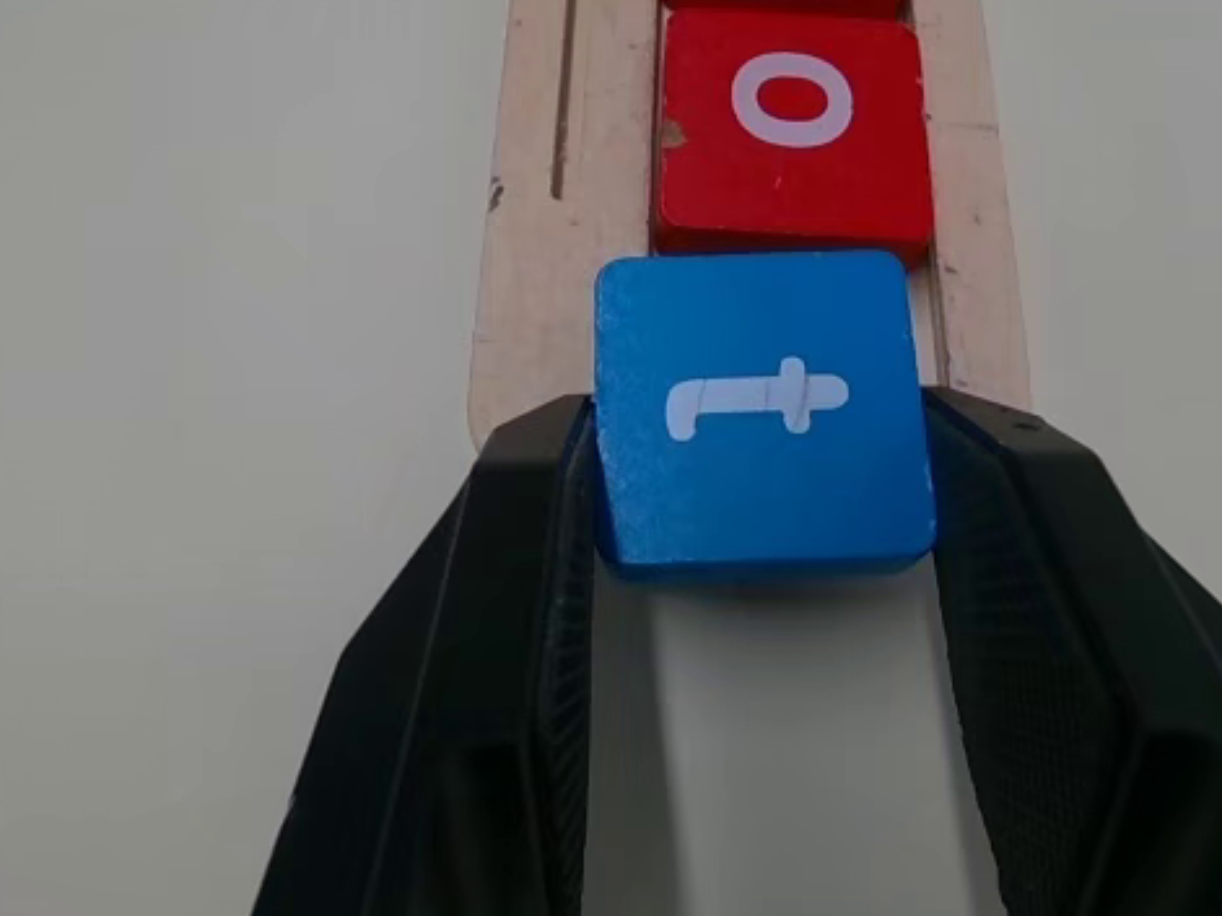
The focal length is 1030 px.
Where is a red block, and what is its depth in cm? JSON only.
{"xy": [790, 110], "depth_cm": 12.2}
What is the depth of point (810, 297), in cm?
9.7
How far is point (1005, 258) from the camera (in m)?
0.12
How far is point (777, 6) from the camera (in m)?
0.13
